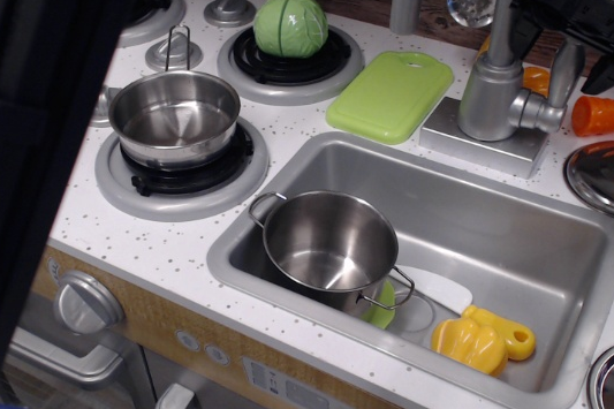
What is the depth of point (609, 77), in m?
0.47
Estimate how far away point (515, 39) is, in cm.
48.4
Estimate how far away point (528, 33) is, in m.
0.47
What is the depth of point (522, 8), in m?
0.46
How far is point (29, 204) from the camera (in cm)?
15.9
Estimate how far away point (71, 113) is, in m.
0.15
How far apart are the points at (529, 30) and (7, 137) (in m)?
0.40
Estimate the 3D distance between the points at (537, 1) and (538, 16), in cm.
1.0
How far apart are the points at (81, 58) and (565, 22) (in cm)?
38.9
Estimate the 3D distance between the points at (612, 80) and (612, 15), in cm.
6.2
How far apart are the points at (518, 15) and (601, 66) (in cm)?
7.7
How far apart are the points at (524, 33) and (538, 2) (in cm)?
2.4
